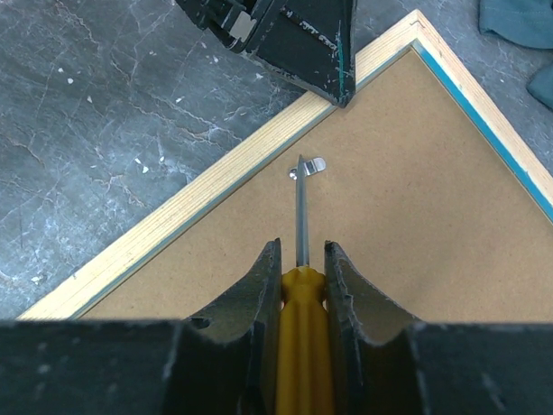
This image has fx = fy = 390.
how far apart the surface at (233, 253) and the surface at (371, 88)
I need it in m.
Close to 0.126 meters.
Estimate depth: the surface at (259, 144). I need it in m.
It's 0.203 meters away.
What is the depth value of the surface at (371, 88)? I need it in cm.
Its depth is about 23.0 centimeters.
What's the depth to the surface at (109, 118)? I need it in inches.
Around 8.5 inches.
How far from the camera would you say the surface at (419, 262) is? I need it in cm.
22.1 centimeters.
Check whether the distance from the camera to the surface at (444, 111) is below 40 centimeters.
Yep.
